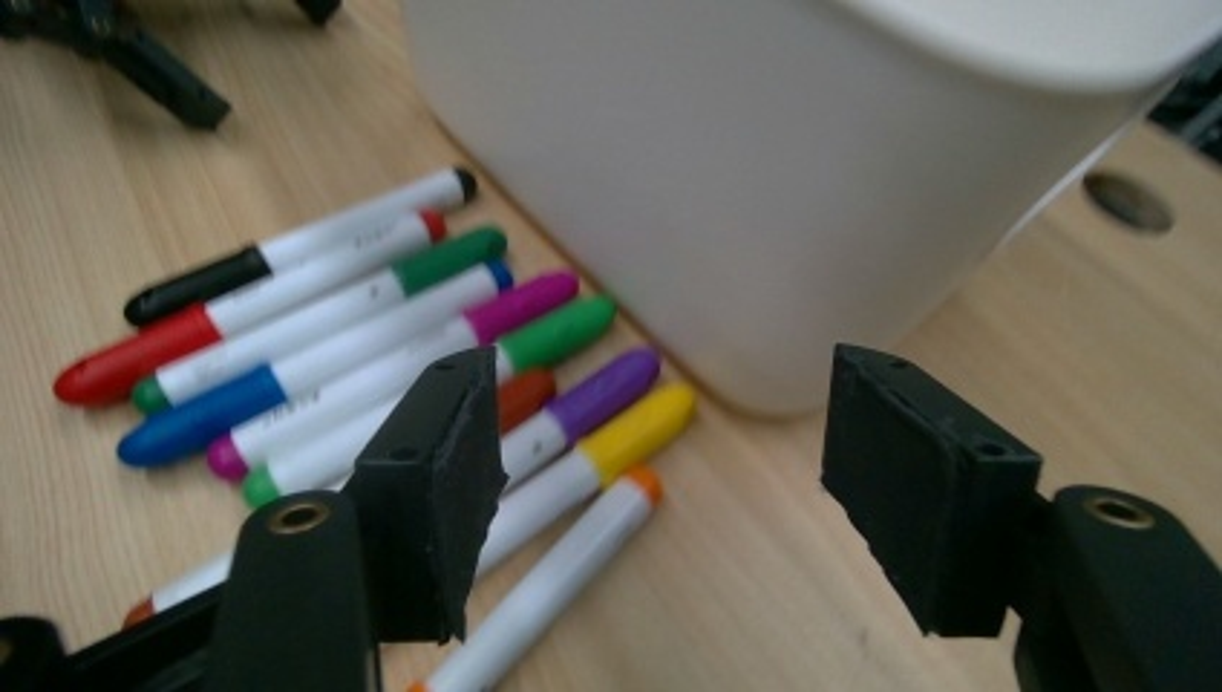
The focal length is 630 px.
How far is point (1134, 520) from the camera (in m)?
0.064
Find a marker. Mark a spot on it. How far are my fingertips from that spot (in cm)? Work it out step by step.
Where the fingertips would meet: at (659, 383), depth ≈ 11.2 cm
Marker: at (442, 191), depth ≈ 25.8 cm
Forward = object depth - fingertip depth = 25.8 - 11.2 = 14.6 cm
Right of the fingertips ≈ -7.8 cm
Down from the fingertips ≈ -7.0 cm
Total distance = sqrt(forward^2 + right^2 + down^2) = sqrt(14.6^2 + (-7.8)^2 + (-7.0)^2) = 18.0 cm
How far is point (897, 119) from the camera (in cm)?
11.7
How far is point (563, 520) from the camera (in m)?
0.203
